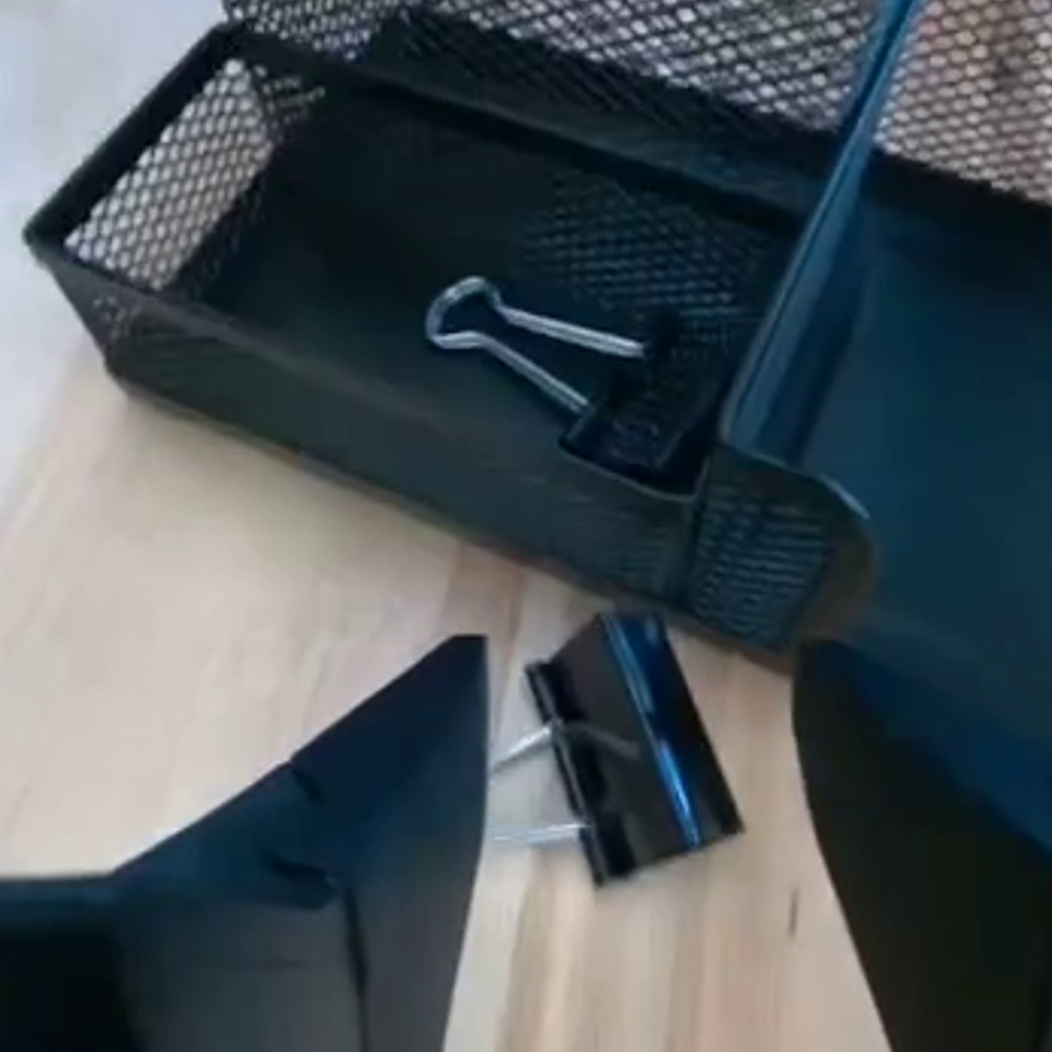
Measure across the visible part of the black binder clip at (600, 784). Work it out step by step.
True size ~ 3.2 cm
Opposite edges: (550, 659), (636, 872)
Apparent size = sqrt((636 - 550)**2 + (872 - 659)**2) = 230 px
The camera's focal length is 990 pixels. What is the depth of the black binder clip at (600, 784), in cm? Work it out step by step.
Depth = focal length * true size / apparent size = 990 * 3.2 / 230 = 13.8 cm
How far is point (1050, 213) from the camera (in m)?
0.184
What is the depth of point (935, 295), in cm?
17.6
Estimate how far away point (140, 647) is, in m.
0.149
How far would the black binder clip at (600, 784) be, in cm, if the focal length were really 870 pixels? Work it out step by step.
Depth = focal length * true size / apparent size = 870 * 3.2 / 230 = 12.1 cm
